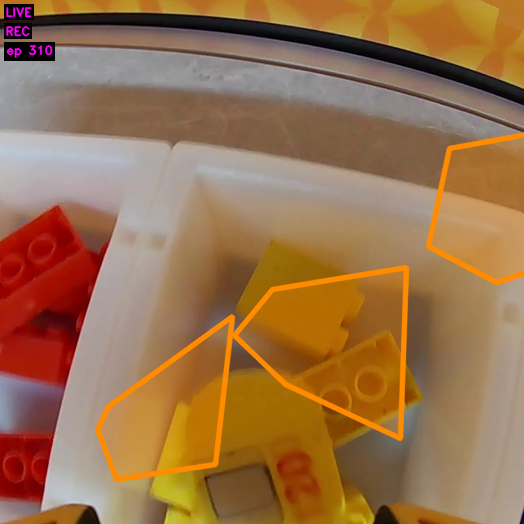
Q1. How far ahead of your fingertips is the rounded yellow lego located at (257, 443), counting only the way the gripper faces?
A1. 40 mm.

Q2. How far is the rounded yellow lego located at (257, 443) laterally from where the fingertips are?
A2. 7 mm right.

